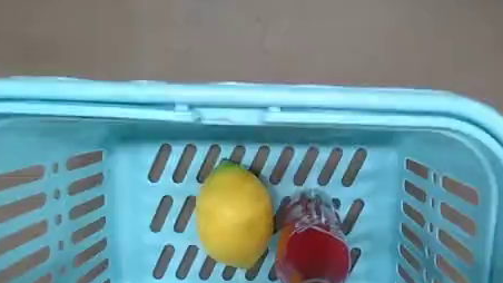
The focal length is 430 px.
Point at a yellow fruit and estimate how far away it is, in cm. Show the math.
Location: (234, 215)
Edge pixels: (215, 260), (253, 173)
Apparent size = sqrt((253 - 215)^2 + (260 - 173)^2) = 95 px
True size ≈ 7.7 cm
Depth = focal length * true size / apparent size = 430 * 7.7 / 95 = 34.9 cm
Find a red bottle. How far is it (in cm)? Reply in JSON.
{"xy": [316, 255], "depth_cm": 26.5}
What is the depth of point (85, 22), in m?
0.363
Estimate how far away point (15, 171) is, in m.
0.260
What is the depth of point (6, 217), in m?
0.268
